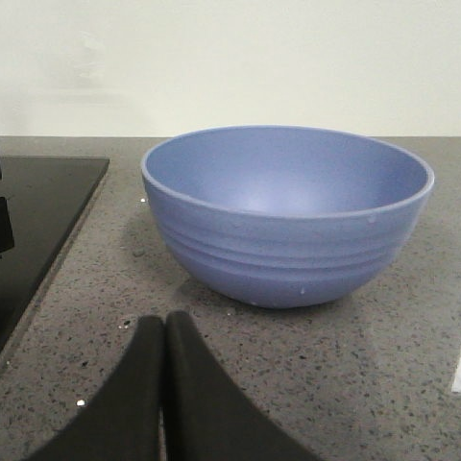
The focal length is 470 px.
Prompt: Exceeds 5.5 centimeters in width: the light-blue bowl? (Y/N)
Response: Y.

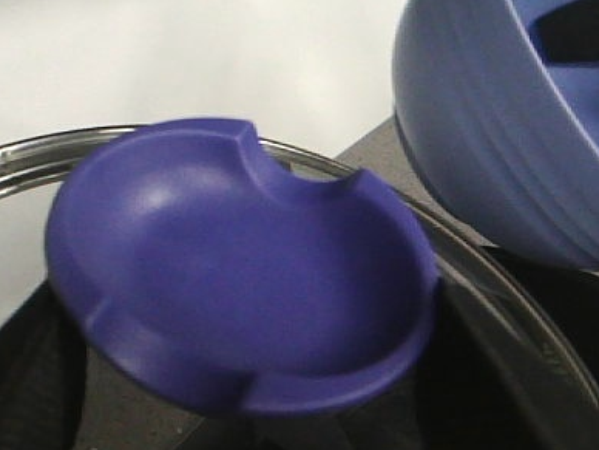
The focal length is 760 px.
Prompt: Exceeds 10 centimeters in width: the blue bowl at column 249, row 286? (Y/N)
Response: N.

